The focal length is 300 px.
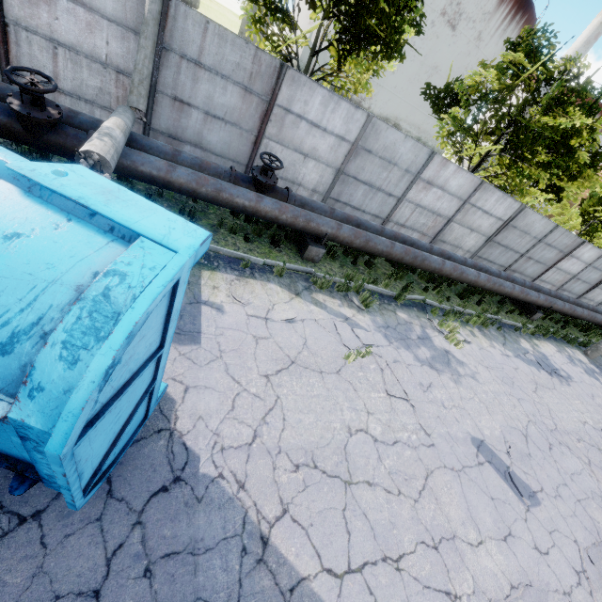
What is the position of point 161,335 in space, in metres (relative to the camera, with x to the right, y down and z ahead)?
(-1.22, 0.30, 2.63)

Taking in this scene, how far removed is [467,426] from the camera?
6.73m

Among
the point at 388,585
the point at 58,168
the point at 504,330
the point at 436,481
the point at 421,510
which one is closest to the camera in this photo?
the point at 58,168

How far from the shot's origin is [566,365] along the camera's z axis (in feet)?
40.4

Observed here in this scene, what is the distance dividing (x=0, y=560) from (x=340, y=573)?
344 cm

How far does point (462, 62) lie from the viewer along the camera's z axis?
6372 centimetres

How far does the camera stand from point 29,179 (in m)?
2.01

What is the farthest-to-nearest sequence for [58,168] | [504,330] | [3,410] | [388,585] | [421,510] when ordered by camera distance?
1. [504,330]
2. [421,510]
3. [388,585]
4. [58,168]
5. [3,410]

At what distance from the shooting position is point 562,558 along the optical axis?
5.34 m

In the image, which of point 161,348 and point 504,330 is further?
point 504,330

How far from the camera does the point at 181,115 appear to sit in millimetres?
8156

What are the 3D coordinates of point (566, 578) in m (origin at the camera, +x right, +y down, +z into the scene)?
(4.49, 4.68, 5.08)

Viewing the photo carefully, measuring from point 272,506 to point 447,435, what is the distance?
13.6 ft

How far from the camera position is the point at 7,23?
20.9 feet

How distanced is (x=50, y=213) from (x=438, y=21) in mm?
83063

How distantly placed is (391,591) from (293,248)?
7436 millimetres

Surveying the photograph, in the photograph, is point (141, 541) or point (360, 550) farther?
point (360, 550)

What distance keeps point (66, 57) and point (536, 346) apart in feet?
57.7

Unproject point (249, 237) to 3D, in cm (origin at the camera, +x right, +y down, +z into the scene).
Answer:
(-141, -175, 827)

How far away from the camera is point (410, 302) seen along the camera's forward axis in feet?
32.6

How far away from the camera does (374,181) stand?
10.8 metres

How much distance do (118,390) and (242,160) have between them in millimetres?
8724

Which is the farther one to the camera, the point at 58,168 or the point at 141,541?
the point at 141,541
